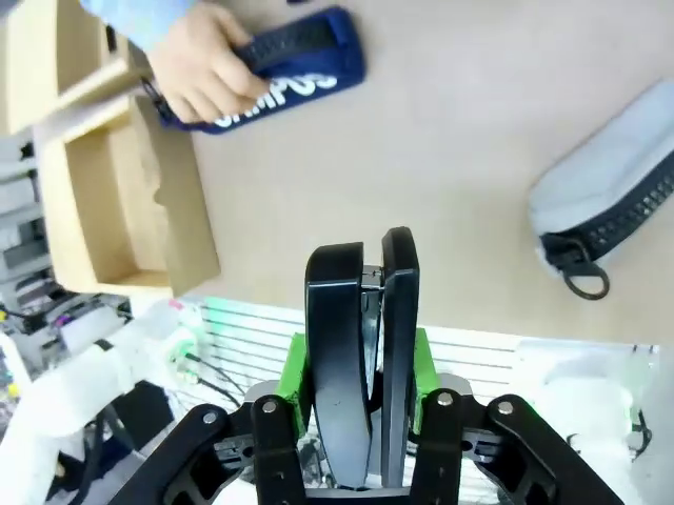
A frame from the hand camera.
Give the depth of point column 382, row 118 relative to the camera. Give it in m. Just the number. 0.338
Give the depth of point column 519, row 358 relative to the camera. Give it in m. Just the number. 0.498
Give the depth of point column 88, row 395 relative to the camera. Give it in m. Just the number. 0.540
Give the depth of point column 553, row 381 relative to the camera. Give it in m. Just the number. 0.472
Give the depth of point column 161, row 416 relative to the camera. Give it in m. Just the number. 2.036
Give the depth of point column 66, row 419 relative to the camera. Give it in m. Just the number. 0.480
